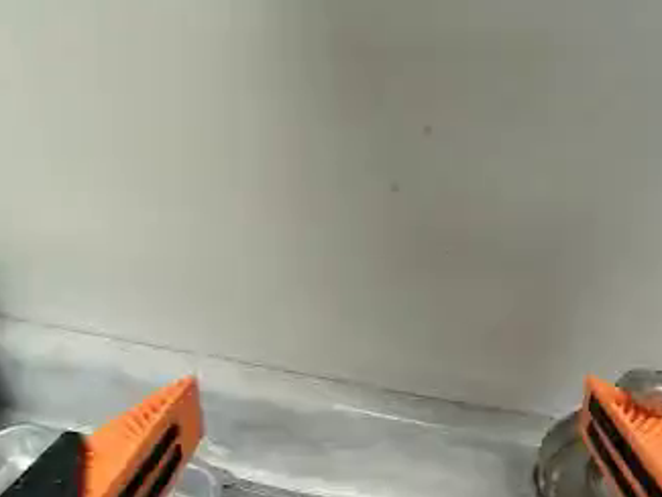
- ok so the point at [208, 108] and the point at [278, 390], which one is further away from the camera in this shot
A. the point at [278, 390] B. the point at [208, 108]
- A
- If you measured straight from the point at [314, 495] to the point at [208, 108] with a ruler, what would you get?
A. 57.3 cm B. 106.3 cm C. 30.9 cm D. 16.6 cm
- C
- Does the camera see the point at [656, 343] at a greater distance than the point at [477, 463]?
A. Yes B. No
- B
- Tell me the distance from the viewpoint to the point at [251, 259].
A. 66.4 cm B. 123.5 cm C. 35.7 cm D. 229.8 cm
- C
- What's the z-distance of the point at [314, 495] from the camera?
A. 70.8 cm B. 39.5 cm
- B
